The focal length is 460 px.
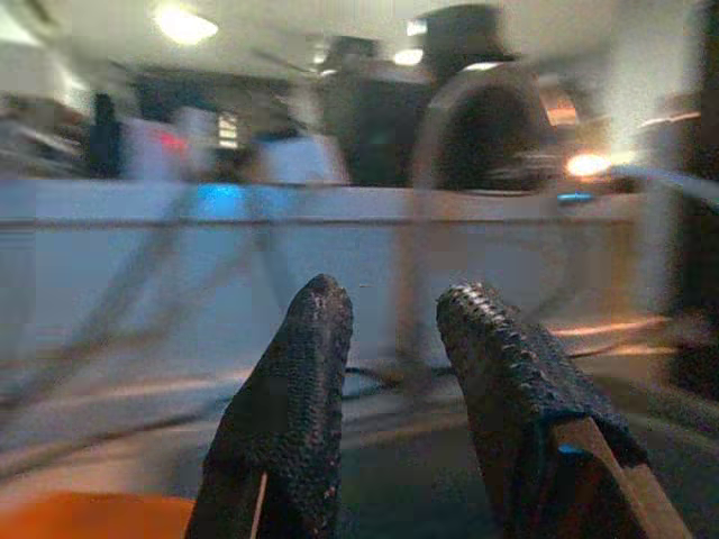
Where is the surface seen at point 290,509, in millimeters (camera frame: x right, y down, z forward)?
(-9, 29, 57)

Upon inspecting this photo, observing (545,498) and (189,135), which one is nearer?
(545,498)

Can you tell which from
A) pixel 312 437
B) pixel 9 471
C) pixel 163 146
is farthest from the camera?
pixel 163 146

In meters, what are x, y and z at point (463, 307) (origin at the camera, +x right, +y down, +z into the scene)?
(0.020, 0.007, 0.093)

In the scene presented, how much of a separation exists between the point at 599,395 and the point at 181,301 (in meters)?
0.426

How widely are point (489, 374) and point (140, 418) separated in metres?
0.446

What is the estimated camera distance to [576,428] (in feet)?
0.200

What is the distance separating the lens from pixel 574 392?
2.55 inches

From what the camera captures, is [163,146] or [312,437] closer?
[312,437]

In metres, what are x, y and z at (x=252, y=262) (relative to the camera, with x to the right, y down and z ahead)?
(-0.112, -0.011, 0.456)

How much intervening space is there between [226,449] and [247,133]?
428 mm

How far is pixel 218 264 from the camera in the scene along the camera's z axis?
0.443 meters

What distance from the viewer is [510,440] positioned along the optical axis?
6.7 centimetres

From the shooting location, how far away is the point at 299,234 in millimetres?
465

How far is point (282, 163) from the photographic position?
42.9 centimetres

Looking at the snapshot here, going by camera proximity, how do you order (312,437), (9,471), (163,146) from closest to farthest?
(312,437) < (9,471) < (163,146)

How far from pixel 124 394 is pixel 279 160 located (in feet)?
0.885

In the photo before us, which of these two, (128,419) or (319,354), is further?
(128,419)

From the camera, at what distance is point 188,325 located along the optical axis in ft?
1.463

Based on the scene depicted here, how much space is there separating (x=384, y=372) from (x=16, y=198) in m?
0.384

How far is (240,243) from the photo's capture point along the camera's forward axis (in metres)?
0.448

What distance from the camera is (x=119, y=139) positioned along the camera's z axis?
0.448m

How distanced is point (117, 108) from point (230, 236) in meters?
0.173
